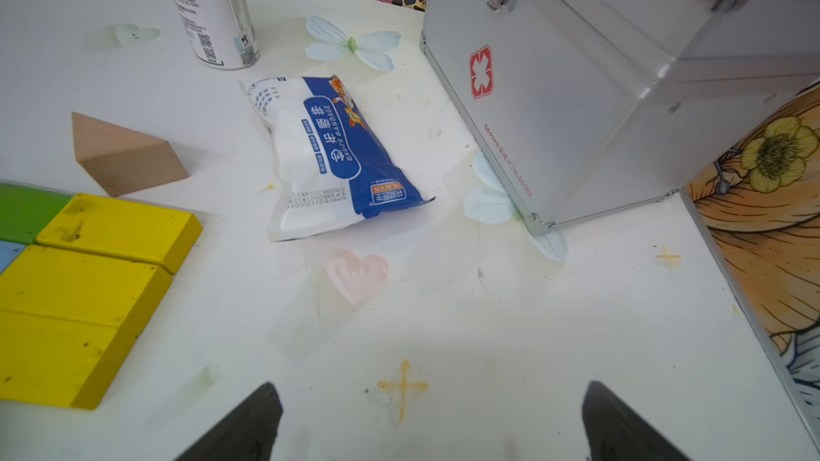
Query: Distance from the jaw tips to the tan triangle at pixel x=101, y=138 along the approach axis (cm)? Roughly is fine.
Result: Roughly 11 centimetres
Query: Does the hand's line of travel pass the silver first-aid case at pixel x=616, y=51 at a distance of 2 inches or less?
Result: No
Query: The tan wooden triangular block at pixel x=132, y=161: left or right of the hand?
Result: Left
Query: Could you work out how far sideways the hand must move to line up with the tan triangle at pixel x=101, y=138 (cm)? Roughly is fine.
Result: 19 centimetres to the left
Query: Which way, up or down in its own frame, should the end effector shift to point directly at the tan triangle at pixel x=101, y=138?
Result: Up
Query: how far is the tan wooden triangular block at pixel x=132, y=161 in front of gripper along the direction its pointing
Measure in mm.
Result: Roughly 113 millimetres
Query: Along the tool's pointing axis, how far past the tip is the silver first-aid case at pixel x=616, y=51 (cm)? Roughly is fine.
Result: Roughly 10 centimetres
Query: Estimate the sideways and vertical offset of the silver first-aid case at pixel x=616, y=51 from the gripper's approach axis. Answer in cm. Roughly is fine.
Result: 9 centimetres to the right and 9 centimetres up
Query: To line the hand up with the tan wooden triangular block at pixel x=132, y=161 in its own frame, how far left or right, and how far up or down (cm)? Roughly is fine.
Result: 18 centimetres to the left and 4 centimetres up
